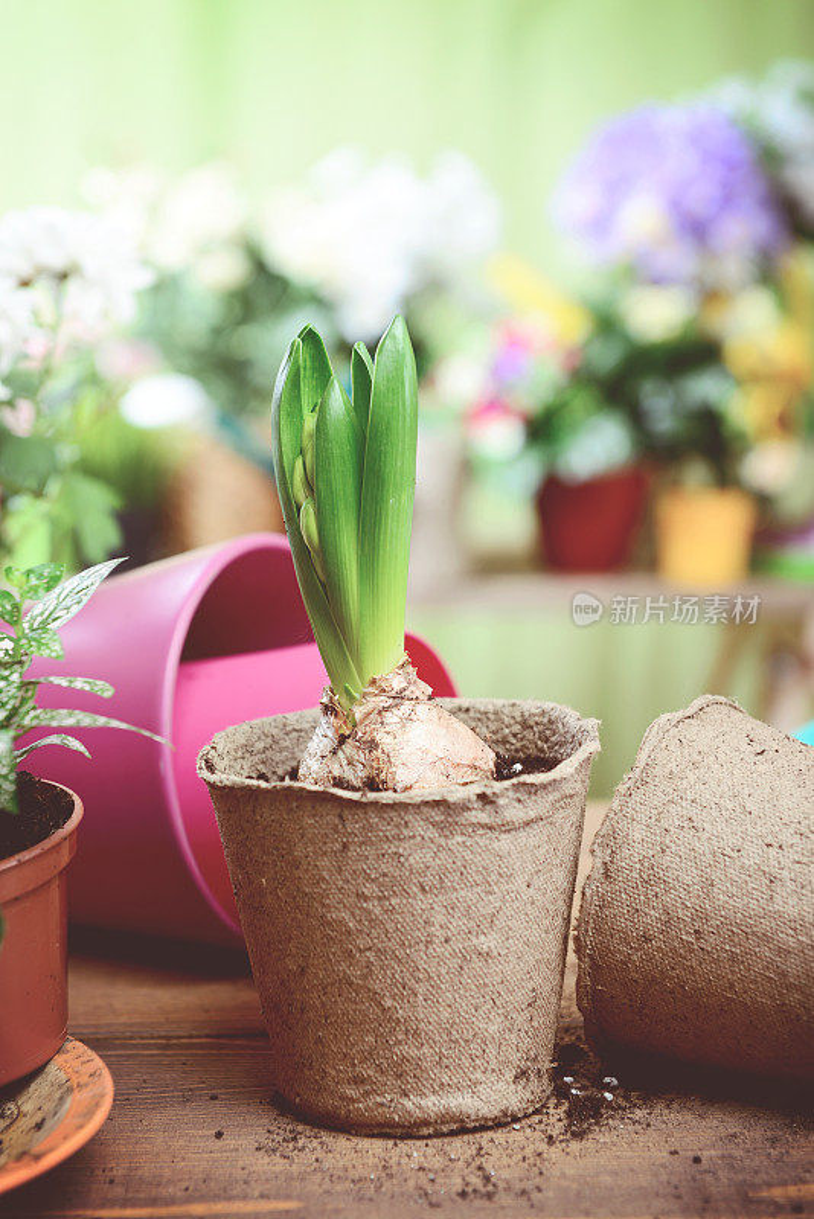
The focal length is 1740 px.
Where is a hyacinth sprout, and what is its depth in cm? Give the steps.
Position in the image: (360, 564)
Edges: (310, 326), (392, 788)
Size in pixels = sqrt((392 - 310)^2 + (788 - 326)^2) = 469 px
Real size ≈ 12.4 cm
Distance from the camera = focal length * real size / size in pixels = 1740 * 12.4 / 469 = 46.0 cm
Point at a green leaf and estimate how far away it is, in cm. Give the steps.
Position in the image: (386, 500)
Edges: (377, 674), (398, 317)
Size in pixels = sqrt((398 - 377)^2 + (674 - 317)^2) = 358 px
Real size ≈ 9.4 cm
Distance from the camera = focal length * real size / size in pixels = 1740 * 9.4 / 358 = 45.7 cm
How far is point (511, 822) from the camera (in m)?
0.442
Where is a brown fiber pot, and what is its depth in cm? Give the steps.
Position in the image: (406, 922)
Edges: (412, 1132), (442, 700)
Size in pixels = sqrt((442 - 412)^2 + (1132 - 700)^2) = 433 px
Real size ≈ 11.2 cm
Distance from the camera = focal length * real size / size in pixels = 1740 * 11.2 / 433 = 45.0 cm
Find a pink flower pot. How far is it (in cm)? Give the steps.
Position in the image: (183, 695)
Edges: (110, 927), (247, 537)
Size in pixels = sqrt((247 - 110)^2 + (927 - 537)^2) = 413 px
Real size ≈ 13.2 cm
Distance from the camera = focal length * real size / size in pixels = 1740 * 13.2 / 413 = 55.6 cm
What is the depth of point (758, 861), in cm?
45.8
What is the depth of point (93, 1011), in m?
0.532
